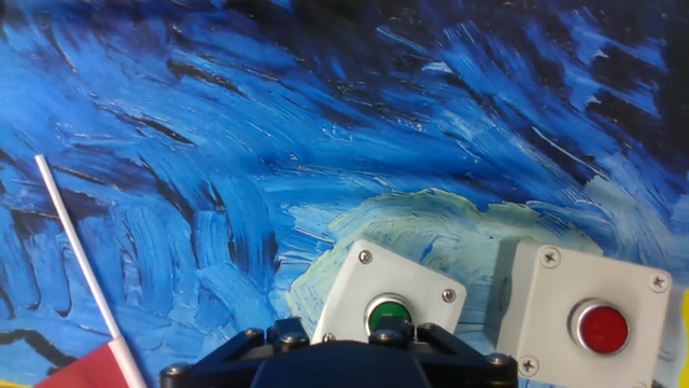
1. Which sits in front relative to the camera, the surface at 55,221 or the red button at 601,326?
The red button at 601,326.
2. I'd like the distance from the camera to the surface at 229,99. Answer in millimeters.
Around 355mm.
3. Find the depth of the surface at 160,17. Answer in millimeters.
Around 359mm.
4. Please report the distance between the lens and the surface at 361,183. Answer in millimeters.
Around 345mm.
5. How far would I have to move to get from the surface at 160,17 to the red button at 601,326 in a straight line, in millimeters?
Around 348mm.
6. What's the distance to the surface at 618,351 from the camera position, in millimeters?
Around 249mm.
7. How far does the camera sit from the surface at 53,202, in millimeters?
Around 357mm.
